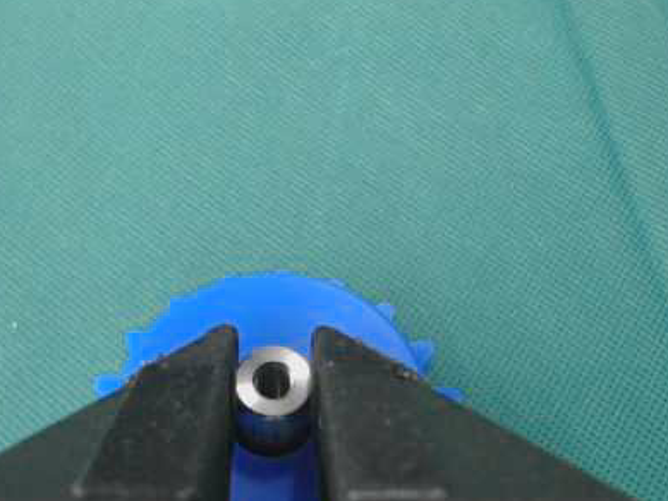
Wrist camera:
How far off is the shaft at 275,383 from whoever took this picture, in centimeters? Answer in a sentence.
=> From the lens, the shaft at 275,383 is about 15.1 centimeters away.
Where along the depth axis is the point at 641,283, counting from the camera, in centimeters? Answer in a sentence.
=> From the viewpoint of this photo, the point at 641,283 is 23.1 centimeters away.
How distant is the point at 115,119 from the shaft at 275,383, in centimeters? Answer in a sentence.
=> The Euclidean distance from the shaft at 275,383 to the point at 115,119 measures 11.4 centimeters.
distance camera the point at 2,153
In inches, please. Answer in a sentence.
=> The point at 2,153 is at a depth of 9.5 inches.
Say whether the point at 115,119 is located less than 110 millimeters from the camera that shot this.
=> No.
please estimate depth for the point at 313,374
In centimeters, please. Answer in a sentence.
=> In camera coordinates, the point at 313,374 has a depth of 13.8 centimeters.
